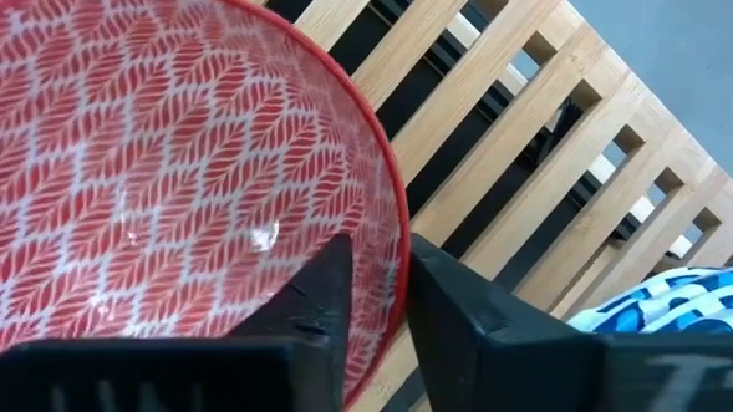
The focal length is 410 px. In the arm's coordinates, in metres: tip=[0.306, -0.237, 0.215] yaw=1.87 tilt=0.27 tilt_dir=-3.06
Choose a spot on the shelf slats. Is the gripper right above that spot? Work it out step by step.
Shelf slats: pixel (535, 127)
Where the gripper would land: (368, 224)
Error right in the image ≈ 0.066 m
Error up in the image ≈ 0.036 m
Image right, in the arm's axes = (cos(yaw), sin(yaw)) = (cos(1.87), sin(1.87)) = (-0.295, 0.956)
Image up, in the arm's axes = (-sin(yaw), cos(yaw)) = (-0.956, -0.295)
Move = error right × image right + error up × image up = 0.066 × (-0.295, 0.956) + 0.036 × (-0.956, -0.295) = (-0.054, 0.052) m
Target = tip + move = (0.306, -0.237) + (-0.054, 0.052) = (0.252, -0.185) m
Distance to move = √((-0.054)² + 0.052²) = 0.075 m
Lined up (within 0.02 m)? 0.075 ≥ 0.02, so no
